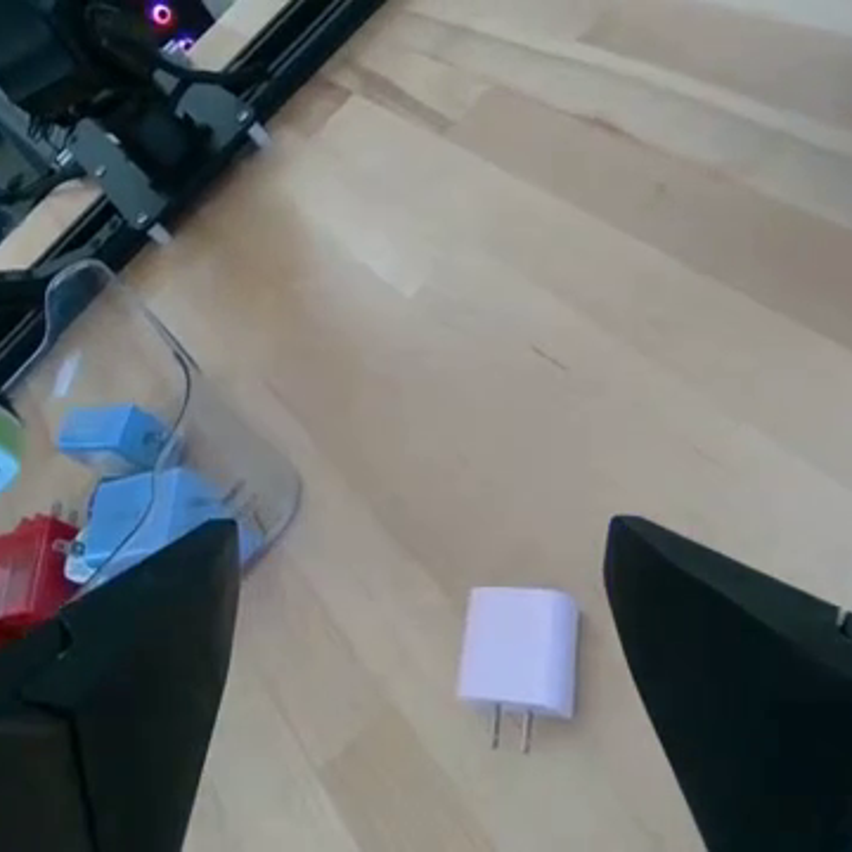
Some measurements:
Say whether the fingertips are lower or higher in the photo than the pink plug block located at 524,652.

Higher

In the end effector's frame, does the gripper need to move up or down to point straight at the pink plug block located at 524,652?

Down

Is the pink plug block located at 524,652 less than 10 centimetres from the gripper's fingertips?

No

